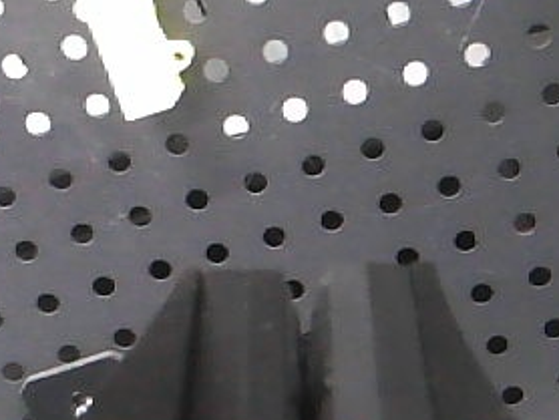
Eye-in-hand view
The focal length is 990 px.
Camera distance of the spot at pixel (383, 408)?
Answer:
The spot at pixel (383, 408) appears at a camera distance of 8.8 centimeters.
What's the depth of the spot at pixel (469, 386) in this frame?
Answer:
The camera depth at the spot at pixel (469, 386) is 9.2 centimeters.
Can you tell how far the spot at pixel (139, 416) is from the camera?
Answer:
Looking through the camera, the spot at pixel (139, 416) is about 8.5 centimeters away.
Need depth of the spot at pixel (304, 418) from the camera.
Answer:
By my estimate, the spot at pixel (304, 418) is 9.2 centimeters from the camera.
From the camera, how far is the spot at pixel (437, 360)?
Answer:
In this image, the depth of the spot at pixel (437, 360) is roughly 9.5 centimeters.
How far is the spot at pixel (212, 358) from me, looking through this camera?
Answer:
By my estimate, the spot at pixel (212, 358) is 9.7 centimeters from the camera.
